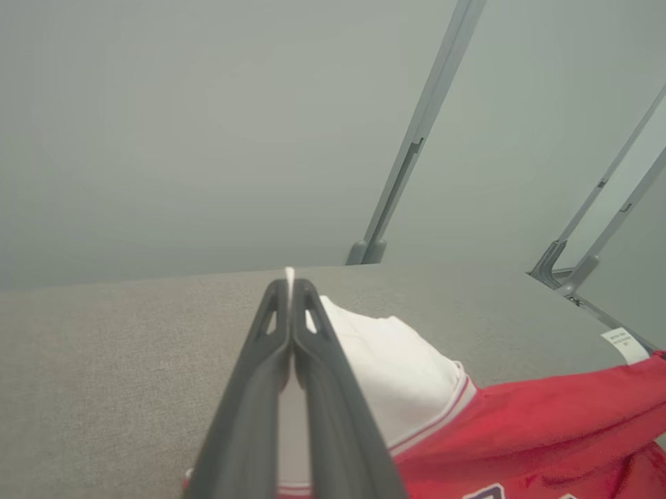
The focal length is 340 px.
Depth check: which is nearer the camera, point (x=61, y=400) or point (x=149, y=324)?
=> Point (x=61, y=400)
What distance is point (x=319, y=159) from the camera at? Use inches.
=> Roughly 26.1 inches
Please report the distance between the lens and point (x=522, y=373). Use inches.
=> Roughly 15.5 inches
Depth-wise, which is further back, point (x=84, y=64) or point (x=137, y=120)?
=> Point (x=137, y=120)
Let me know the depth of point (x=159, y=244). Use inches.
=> Roughly 23.9 inches
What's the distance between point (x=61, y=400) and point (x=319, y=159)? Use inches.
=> Roughly 21.9 inches
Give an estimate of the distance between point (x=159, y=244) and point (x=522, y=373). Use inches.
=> Roughly 23.4 inches
